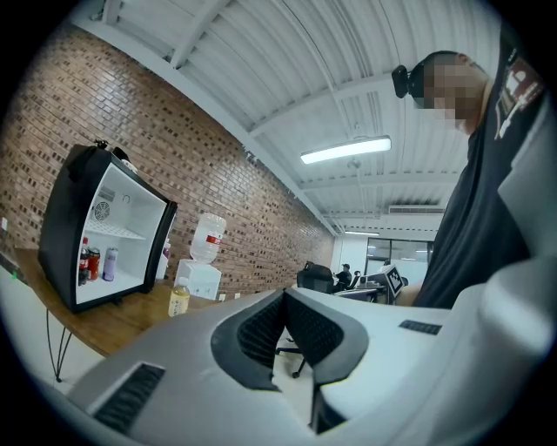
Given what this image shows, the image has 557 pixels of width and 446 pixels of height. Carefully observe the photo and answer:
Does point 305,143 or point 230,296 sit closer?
point 230,296

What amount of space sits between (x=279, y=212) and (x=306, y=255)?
5.660ft

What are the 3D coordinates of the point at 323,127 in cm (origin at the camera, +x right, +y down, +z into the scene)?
(60.9, -134.1, 164.7)

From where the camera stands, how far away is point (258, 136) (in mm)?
1964

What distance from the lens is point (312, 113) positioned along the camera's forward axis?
4.847ft

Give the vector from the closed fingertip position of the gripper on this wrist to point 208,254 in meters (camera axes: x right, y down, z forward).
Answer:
(-0.673, 0.270, 0.973)

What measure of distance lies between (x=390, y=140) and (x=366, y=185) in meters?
1.353

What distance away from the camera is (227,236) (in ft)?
5.492

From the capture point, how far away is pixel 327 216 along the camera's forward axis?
161.38 inches

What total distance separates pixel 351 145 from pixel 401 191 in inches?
82.53

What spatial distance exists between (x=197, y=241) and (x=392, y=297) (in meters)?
1.290

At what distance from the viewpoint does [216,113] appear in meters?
1.380

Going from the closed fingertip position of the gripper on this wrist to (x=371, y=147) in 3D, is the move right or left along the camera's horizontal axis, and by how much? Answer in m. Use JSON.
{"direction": "right", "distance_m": 1.046}

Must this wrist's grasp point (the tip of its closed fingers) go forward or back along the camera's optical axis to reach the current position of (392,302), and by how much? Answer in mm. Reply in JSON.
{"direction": "forward", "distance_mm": 107}

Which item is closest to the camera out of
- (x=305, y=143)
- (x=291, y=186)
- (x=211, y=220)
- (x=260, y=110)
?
(x=211, y=220)

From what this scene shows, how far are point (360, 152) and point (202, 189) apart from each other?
6.464 feet

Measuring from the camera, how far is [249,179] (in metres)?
1.930

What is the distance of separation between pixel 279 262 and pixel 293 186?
1667 mm

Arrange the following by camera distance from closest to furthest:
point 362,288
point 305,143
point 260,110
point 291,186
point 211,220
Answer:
1. point 362,288
2. point 211,220
3. point 260,110
4. point 305,143
5. point 291,186

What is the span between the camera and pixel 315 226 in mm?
3960

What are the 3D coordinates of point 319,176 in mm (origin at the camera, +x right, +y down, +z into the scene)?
(852, -958, 2793)

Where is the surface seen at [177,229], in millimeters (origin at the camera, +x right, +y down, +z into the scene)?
(-1095, 109, 1178)

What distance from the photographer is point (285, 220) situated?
270.5 centimetres

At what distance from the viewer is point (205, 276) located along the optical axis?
3.224 feet

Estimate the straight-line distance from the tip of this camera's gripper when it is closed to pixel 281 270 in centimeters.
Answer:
274.1

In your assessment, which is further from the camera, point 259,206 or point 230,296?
point 259,206

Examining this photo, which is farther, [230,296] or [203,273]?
[230,296]
